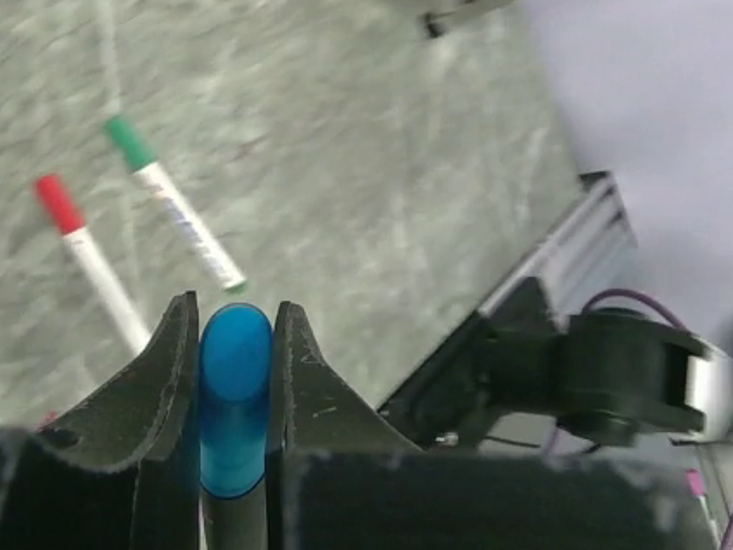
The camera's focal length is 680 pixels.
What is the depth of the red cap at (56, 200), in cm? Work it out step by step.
Real size ~ 3.1 cm
Edge pixels: (42, 176), (75, 231)
Size in pixels = sqrt((75 - 42)**2 + (231 - 176)**2) = 64 px
Depth = focal length * real size / size in pixels = 680 * 3.1 / 64 = 32.9 cm
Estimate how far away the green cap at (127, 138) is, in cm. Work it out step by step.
Real size ~ 2.9 cm
Edge pixels: (114, 118), (144, 164)
Size in pixels = sqrt((144 - 114)**2 + (164 - 118)**2) = 55 px
Depth = focal length * real size / size in pixels = 680 * 2.9 / 55 = 35.9 cm
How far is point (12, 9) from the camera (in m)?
0.339
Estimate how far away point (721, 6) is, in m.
0.573
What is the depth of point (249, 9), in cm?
43.3
